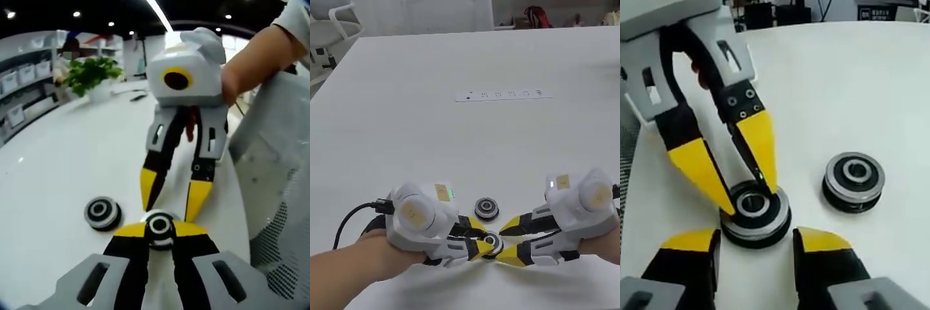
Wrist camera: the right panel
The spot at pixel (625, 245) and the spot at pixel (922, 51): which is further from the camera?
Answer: The spot at pixel (922, 51).
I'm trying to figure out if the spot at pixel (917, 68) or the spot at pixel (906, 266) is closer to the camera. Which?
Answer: The spot at pixel (906, 266).
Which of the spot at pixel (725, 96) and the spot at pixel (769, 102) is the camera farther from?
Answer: The spot at pixel (769, 102).
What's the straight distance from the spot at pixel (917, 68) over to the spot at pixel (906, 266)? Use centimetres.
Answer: 33.9cm.
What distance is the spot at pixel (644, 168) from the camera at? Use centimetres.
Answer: 18.0cm.
